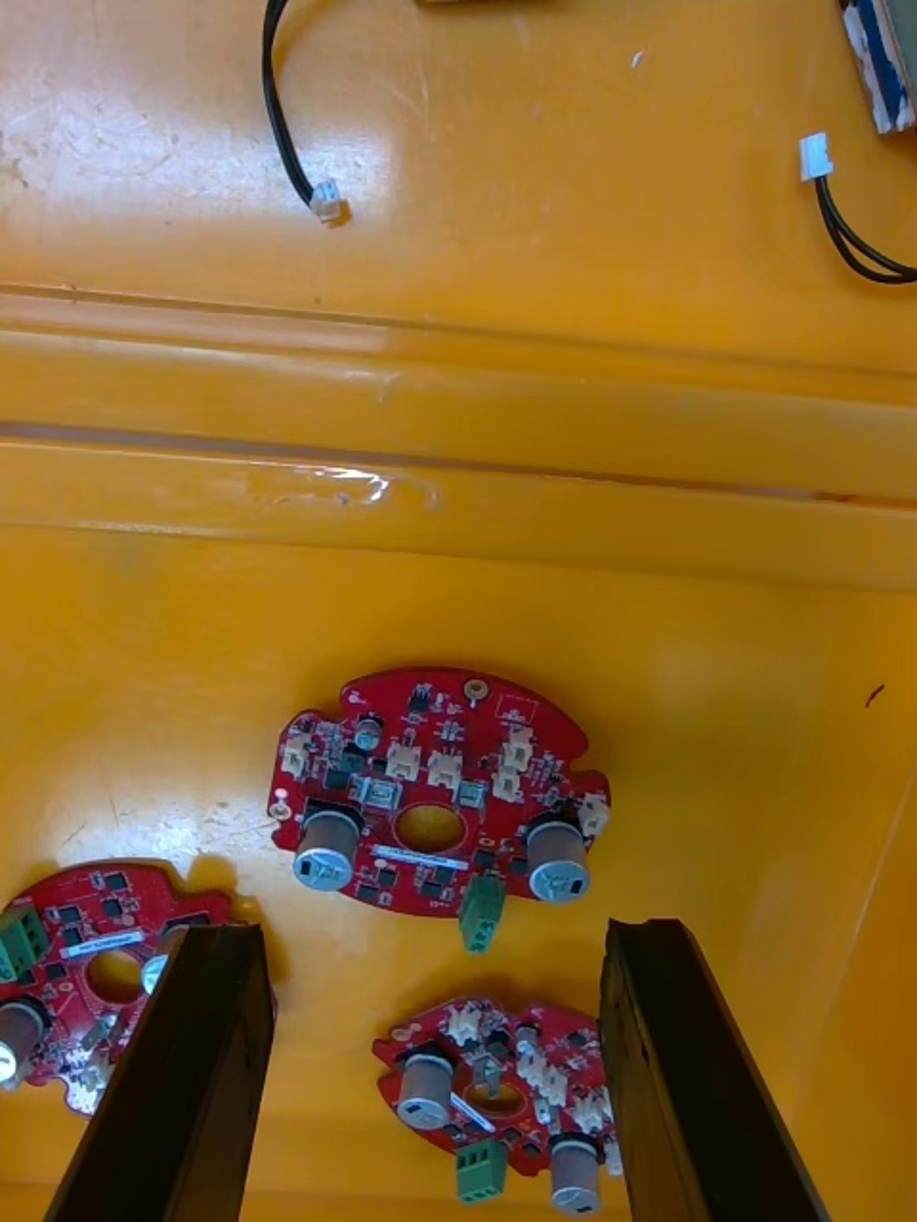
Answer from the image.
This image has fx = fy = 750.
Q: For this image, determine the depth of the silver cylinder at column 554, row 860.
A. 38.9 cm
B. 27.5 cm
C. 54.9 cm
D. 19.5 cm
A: D
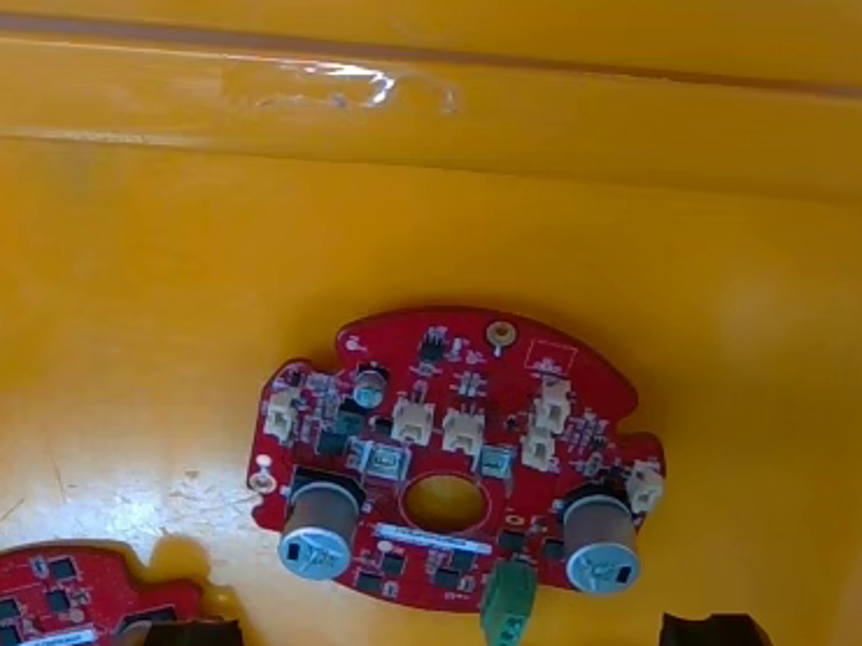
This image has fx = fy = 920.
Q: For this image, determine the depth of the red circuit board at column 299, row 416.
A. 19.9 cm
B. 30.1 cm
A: A
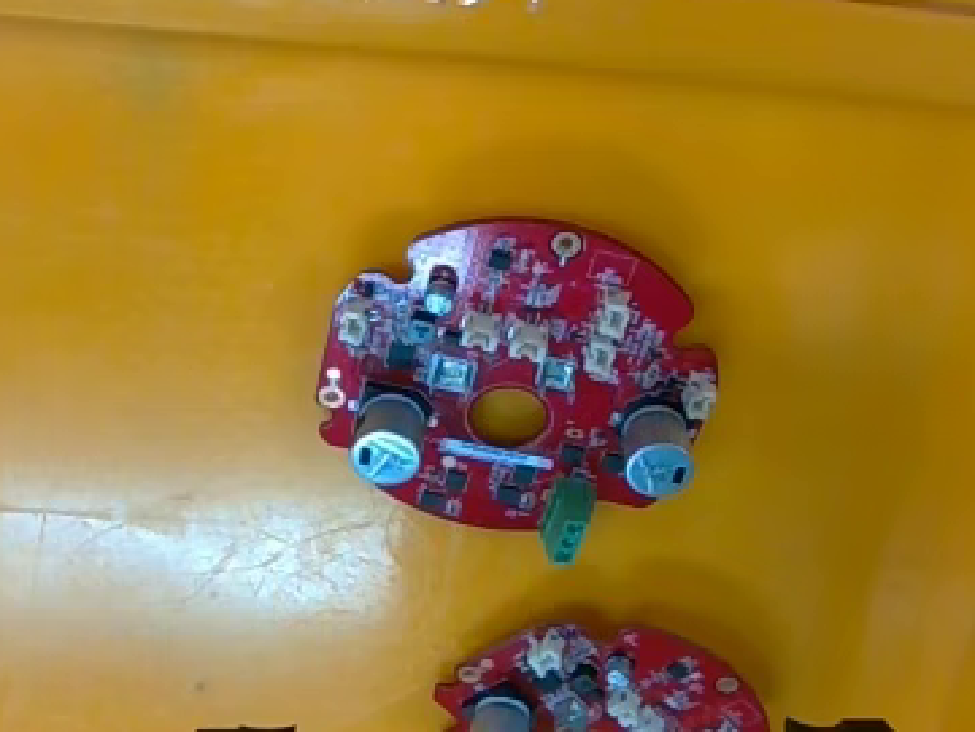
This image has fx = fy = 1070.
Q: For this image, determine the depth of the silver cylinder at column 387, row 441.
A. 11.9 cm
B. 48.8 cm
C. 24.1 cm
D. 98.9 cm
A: C
